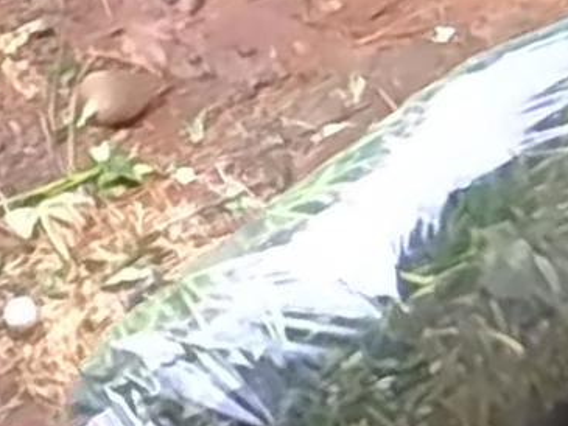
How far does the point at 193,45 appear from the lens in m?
1.41

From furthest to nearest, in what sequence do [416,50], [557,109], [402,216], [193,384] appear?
[416,50], [557,109], [402,216], [193,384]

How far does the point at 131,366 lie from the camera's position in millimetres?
706

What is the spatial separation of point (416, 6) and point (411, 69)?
0.12 metres

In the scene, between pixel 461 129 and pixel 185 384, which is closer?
pixel 185 384

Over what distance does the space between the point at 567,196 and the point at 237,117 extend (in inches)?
23.54

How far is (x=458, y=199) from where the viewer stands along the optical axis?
0.77m

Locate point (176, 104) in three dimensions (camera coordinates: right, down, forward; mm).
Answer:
(-124, -125, 1356)

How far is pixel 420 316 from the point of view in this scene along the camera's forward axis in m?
0.75

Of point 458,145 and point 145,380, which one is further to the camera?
point 458,145

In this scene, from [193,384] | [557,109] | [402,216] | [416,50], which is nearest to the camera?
[193,384]

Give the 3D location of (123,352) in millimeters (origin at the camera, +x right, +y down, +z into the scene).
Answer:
(-98, 85, 721)

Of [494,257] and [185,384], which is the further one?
[494,257]

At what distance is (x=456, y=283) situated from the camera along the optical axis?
77.3 cm

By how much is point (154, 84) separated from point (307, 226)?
24.98 inches

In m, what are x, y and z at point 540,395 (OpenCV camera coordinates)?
(0.165, 0.117, 0.760)

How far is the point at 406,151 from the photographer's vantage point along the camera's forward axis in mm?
805

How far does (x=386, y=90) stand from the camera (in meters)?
1.36

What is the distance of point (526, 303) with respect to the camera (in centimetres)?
76.1

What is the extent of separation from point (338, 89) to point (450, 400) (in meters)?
0.70

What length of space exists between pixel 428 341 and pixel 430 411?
0.05 meters

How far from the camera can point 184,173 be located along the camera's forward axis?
129.3cm

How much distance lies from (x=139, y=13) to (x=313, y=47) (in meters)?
0.22
